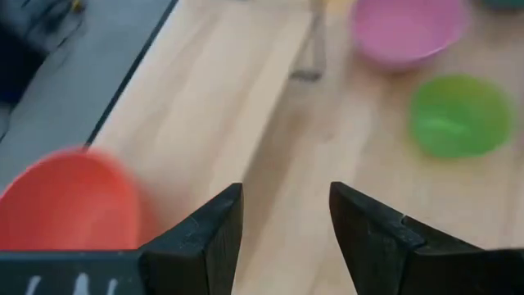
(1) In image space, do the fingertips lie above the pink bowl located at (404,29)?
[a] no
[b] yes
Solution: [a]
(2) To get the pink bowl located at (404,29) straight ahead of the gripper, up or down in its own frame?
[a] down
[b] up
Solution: [b]
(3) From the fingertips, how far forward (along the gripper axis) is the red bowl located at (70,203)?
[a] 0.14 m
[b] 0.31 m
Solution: [a]
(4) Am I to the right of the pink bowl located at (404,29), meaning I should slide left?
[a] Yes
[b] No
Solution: [b]
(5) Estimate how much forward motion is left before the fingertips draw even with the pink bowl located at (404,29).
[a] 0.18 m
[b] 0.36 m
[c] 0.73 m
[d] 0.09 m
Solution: [b]
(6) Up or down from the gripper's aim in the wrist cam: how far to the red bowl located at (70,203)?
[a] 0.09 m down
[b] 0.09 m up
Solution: [a]
